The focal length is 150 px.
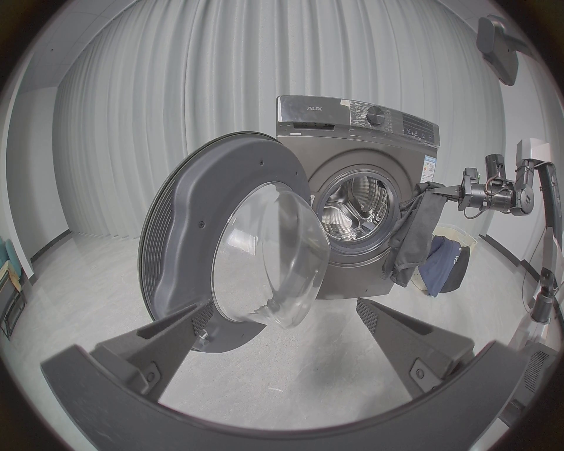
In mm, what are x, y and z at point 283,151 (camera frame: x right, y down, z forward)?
(3, -136, 266)

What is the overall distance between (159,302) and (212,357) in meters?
0.544

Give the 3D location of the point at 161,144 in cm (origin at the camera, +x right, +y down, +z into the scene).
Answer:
(-84.2, -56.6, 82.0)

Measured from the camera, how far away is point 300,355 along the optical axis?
1.542ft

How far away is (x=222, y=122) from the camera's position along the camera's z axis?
81.3cm

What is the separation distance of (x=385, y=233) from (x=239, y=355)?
0.742m

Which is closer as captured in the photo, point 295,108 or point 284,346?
point 295,108

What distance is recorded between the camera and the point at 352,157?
1.405 feet

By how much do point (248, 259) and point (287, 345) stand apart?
0.533 meters

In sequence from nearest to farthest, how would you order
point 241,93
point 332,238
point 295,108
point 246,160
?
point 246,160
point 295,108
point 332,238
point 241,93

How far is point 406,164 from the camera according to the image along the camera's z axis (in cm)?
40.4

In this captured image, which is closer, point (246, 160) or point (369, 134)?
point (246, 160)

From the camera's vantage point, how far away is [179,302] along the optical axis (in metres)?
0.143

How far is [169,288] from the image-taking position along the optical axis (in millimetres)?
137

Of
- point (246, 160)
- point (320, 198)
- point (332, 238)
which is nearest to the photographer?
point (246, 160)

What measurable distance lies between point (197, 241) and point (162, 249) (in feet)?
0.135

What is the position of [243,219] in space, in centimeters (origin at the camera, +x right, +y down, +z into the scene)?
(-5.2, -0.8, 20.7)

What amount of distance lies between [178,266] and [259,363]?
1.841 feet

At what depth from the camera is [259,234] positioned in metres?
0.214

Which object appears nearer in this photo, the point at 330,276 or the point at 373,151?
the point at 373,151

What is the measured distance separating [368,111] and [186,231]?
1.724ft

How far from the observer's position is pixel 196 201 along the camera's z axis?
0.478 ft

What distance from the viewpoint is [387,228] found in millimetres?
523
